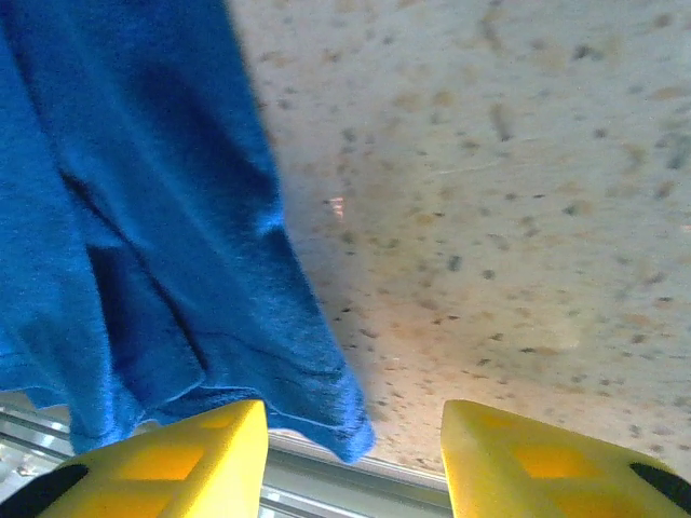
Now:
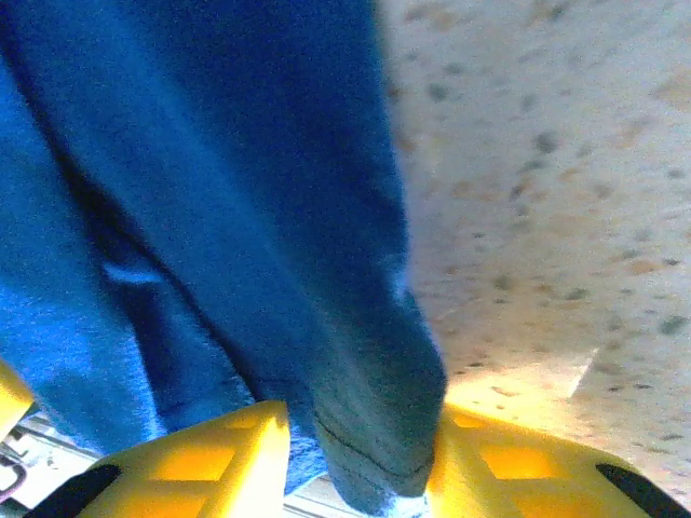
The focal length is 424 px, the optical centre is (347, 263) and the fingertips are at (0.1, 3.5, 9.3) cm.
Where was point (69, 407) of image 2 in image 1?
[42, 349]
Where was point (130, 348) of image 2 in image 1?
[91, 293]
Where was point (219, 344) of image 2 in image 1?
[164, 300]
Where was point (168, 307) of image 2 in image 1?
[126, 267]
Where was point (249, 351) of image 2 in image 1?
[187, 306]
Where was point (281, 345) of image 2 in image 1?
[208, 298]
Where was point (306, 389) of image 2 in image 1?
[235, 339]
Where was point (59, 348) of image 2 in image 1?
[37, 294]
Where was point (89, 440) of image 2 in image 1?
[56, 377]
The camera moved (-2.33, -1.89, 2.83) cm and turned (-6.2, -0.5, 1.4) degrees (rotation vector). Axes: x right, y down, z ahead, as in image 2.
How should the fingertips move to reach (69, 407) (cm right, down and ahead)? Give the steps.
Same point in image 1: (42, 349)
Lens distortion: small
Corrected for the turn = (42, 349) rotated by (6.2, 0.5, -1.4) degrees = (54, 309)
Parallax in y = 309 - 407 = -98 px
Pixels from centre = 309 - 263 = 46 px
Depth = (focal length * move down - pixels from centre * move ahead) / parallax = (424 * (-1.89) - 46 * 2.83) / (-98) = (-801.36 - 130.18) / (-98) = -931.54 / (-98) = 9.5 cm
Right of the camera = (x - centre x) * depth / focal length = (69 - 347) * 9.5 / 424 = -6.2 cm
Down from the camera = (y - centre y) * depth / focal length = (407 - 263) * 9.5 / 424 = 3.2 cm
Offset = (right, down, depth) - fingertips = (-6.2, 3.2, 9.5) - (0.1, 3.5, 9.3) = (-6.3, -0.3, 0.2) cm
Between the fingers? no
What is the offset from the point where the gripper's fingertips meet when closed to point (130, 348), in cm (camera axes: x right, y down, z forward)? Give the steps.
Same point in image 1: (91, 293)
Lens distortion: small
Corrected for the turn = (91, 293) rotated by (6.2, 0.5, -1.4) degrees = (97, 253)
Parallax in y = 253 - 348 = -95 px
Pixels from centre = 253 - 263 = -10 px
Depth = (focal length * move down - pixels from centre * move ahead) / parallax = (424 * (-1.89) - (-10) * 2.83) / (-95) = (-801.36 - (-28.3)) / (-95) = -773.06 / (-95) = 8.1 cm
Right of the camera = (x - centre x) * depth / focal length = (130 - 347) * 8.1 / 424 = -4.1 cm
Down from the camera = (y - centre y) * depth / focal length = (348 - 263) * 8.1 / 424 = 1.6 cm
Offset = (right, down, depth) - fingertips = (-4.1, 1.6, 8.1) - (0.1, 3.5, 9.3) = (-4.2, -1.9, -1.2) cm
Between the fingers? no
